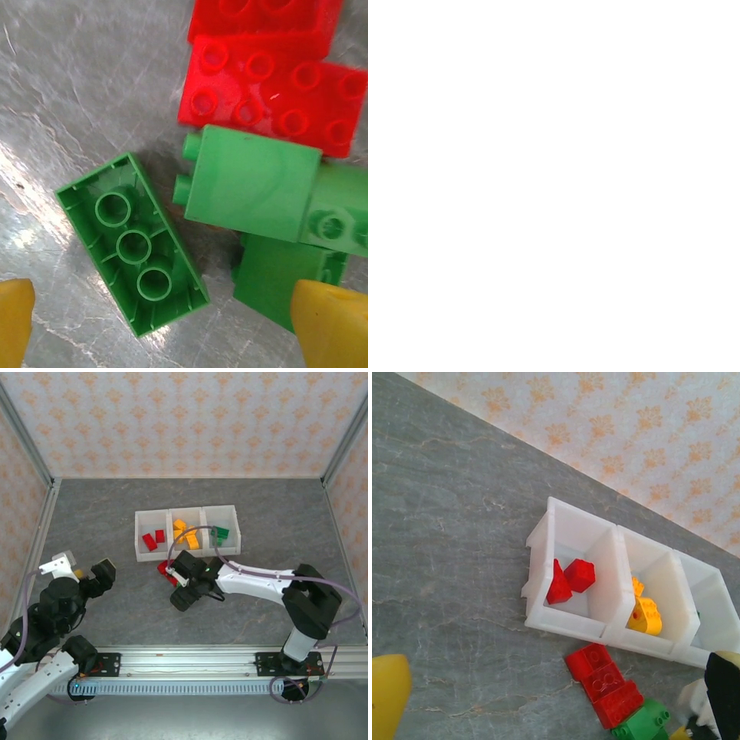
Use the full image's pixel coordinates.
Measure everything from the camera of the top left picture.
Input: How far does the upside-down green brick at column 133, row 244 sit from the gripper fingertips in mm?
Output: From the fingertips, the distance to the upside-down green brick at column 133, row 244 comes to 32 mm.
